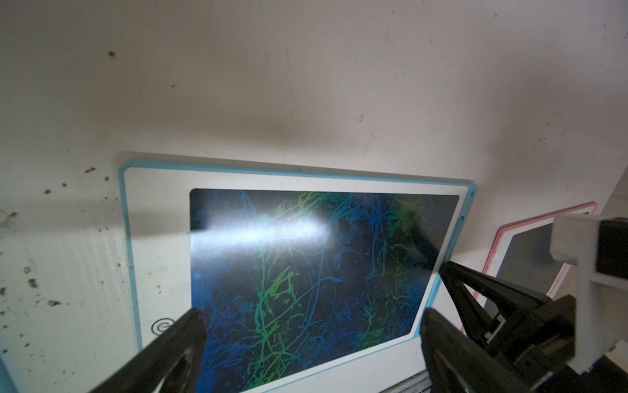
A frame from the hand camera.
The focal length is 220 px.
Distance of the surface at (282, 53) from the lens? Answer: 4.7 inches.
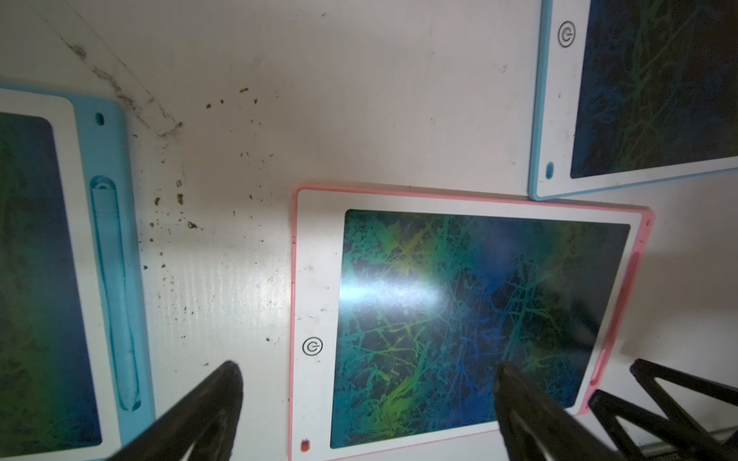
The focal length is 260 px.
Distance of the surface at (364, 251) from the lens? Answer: 6.4 inches.
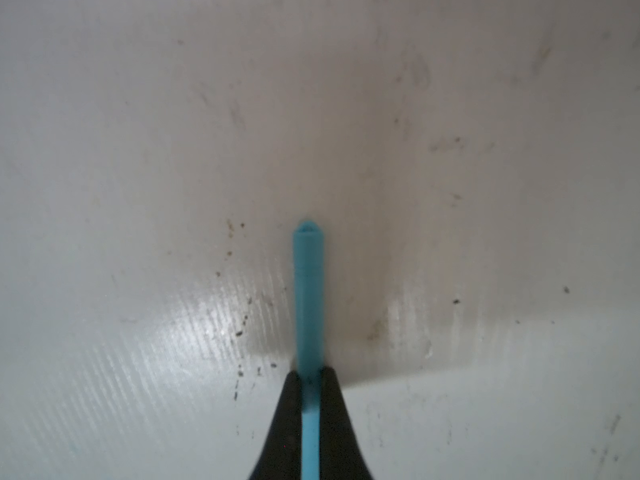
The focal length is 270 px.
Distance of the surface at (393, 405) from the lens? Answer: 4.0 inches.
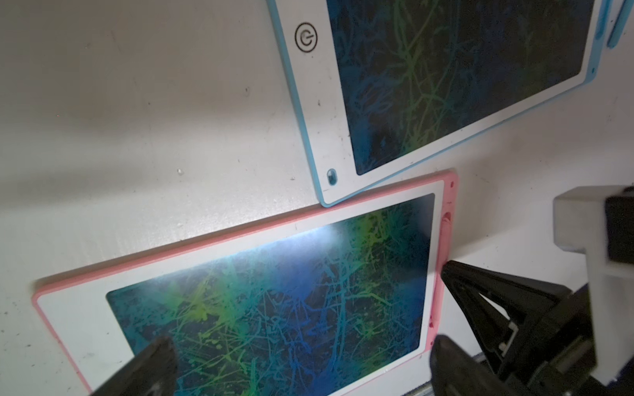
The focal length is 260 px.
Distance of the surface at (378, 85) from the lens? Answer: 6.7 inches.
